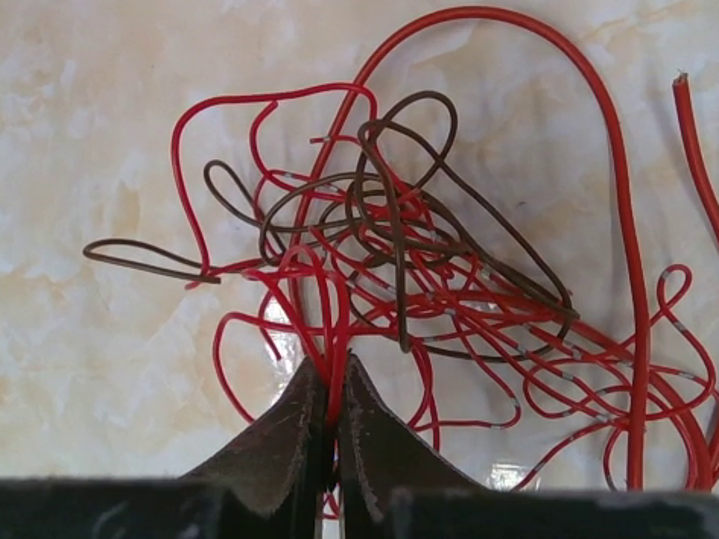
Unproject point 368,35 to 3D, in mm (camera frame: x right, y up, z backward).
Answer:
(3, 74, -191)

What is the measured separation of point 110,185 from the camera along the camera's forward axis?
0.236 m

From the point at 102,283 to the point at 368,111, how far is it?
0.130 meters

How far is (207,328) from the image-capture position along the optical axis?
0.219 metres

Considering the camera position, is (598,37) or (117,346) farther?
(117,346)

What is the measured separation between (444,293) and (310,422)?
0.086m

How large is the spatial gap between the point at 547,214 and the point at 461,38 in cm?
5.9

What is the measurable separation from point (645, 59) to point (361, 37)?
0.276 ft

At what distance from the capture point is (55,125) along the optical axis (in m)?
0.248

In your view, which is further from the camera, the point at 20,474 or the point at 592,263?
the point at 20,474

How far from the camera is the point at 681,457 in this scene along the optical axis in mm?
158

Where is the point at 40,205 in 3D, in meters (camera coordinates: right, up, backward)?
(-0.137, 0.027, -0.253)

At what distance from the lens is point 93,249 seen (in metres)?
0.241

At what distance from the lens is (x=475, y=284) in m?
0.175

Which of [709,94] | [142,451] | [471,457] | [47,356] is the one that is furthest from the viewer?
[47,356]

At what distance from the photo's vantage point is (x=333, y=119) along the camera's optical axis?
0.196 m

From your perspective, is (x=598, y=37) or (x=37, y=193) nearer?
(x=598, y=37)

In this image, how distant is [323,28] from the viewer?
0.197 m

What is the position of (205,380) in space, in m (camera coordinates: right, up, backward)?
(-0.057, -0.041, -0.220)

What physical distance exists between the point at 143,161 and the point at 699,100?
18.7 centimetres

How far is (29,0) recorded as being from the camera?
252mm

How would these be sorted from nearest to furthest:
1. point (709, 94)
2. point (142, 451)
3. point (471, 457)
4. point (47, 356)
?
point (709, 94)
point (471, 457)
point (142, 451)
point (47, 356)

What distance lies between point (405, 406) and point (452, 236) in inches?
2.20
